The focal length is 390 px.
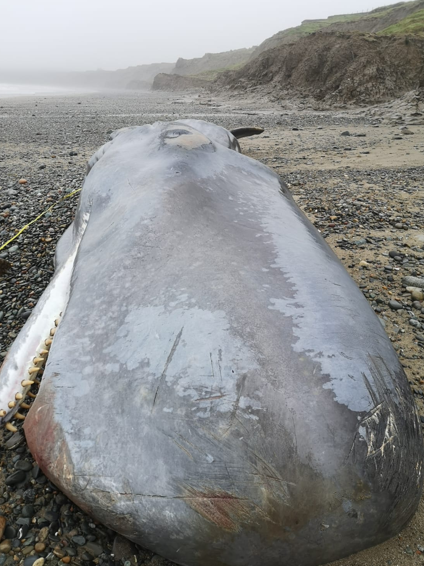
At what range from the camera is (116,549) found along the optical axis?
1396mm

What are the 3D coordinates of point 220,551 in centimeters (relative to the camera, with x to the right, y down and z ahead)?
(2, 81, 116)

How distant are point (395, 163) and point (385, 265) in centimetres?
434

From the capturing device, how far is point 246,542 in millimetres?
1149

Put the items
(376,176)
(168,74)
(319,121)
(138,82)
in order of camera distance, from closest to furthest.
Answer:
1. (376,176)
2. (319,121)
3. (168,74)
4. (138,82)

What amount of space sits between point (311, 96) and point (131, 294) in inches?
779

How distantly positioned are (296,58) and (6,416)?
77.9ft

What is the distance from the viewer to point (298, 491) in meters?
1.11

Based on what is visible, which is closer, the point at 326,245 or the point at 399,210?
the point at 326,245

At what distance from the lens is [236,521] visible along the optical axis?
1124mm

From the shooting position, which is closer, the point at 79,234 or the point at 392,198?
the point at 79,234

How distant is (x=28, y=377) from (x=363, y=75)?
1883 centimetres

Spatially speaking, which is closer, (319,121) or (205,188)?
(205,188)

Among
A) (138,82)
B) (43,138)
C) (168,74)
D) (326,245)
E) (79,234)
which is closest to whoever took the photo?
(326,245)

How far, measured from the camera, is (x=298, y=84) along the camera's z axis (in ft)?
65.5

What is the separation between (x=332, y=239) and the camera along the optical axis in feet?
13.2

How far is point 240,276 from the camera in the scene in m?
1.48

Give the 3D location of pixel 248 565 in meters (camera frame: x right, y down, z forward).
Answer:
(0.11, 0.88, 1.21)

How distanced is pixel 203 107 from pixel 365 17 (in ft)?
73.8

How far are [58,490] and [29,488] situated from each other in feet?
0.42

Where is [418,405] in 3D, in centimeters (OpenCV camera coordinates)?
(115, 68, 216)

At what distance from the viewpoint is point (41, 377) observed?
2025 millimetres

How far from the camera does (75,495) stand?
4.07 ft
